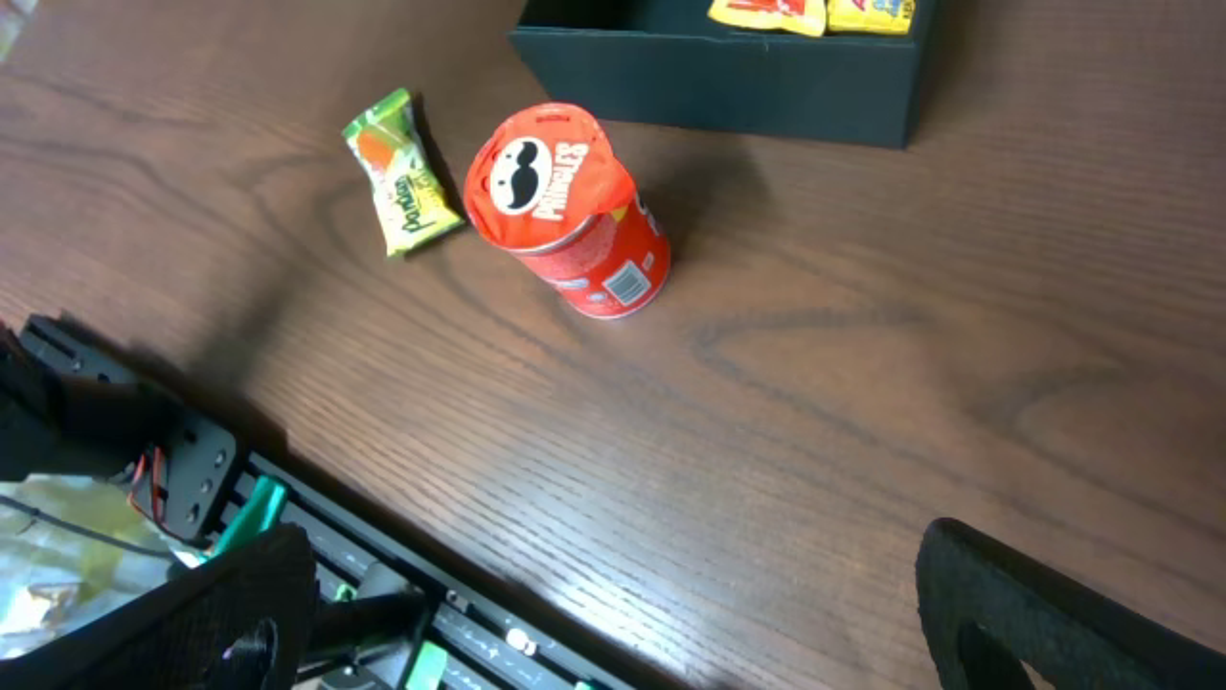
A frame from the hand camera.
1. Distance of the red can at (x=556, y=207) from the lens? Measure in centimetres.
Around 26.2 centimetres.
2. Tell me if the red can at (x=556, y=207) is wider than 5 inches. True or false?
False.
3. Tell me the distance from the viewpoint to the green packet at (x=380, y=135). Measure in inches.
Around 16.7 inches.
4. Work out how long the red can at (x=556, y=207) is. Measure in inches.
Around 4.5 inches.
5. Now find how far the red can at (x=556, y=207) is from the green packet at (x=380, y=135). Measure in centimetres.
Around 22.7 centimetres.
